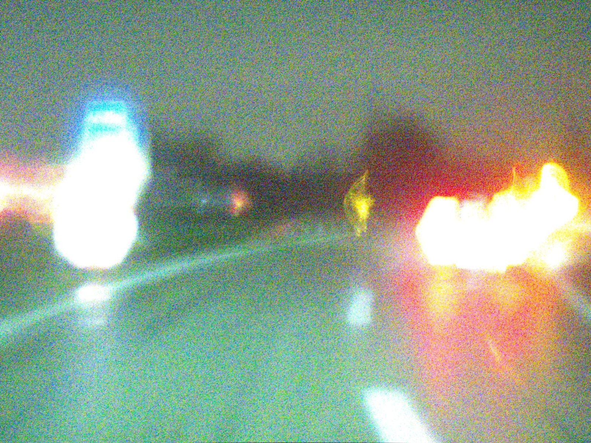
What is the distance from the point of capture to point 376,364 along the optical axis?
1247cm

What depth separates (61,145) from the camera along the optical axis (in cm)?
2792

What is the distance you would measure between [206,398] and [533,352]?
17.3ft

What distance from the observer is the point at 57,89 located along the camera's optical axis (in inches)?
987

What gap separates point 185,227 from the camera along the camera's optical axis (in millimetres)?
25440

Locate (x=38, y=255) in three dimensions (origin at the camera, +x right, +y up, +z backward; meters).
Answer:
(-5.11, -0.68, -25.19)

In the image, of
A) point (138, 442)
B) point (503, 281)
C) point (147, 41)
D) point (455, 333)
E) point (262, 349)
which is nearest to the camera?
point (138, 442)

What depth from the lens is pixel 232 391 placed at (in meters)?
10.3

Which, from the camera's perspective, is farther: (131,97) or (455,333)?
(131,97)

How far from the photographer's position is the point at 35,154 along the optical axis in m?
28.0

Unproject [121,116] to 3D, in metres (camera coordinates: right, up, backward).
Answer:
(-3.87, 2.32, -28.16)

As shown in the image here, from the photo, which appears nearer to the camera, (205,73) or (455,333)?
(455,333)

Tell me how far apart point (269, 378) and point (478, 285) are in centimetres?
1386

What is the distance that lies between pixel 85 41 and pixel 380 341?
12.9 metres

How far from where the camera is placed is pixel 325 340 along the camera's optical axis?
554 inches

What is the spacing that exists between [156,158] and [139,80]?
5.80 feet

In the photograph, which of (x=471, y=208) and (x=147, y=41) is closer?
(x=471, y=208)

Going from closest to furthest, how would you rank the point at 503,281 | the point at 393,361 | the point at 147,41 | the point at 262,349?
the point at 393,361
the point at 262,349
the point at 503,281
the point at 147,41

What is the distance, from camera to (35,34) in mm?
27793

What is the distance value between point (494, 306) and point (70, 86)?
12.3 m

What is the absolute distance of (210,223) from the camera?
25385 mm

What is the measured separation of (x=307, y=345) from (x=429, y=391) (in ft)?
11.4

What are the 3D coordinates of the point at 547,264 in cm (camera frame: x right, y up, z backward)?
(480, -81, -2419)
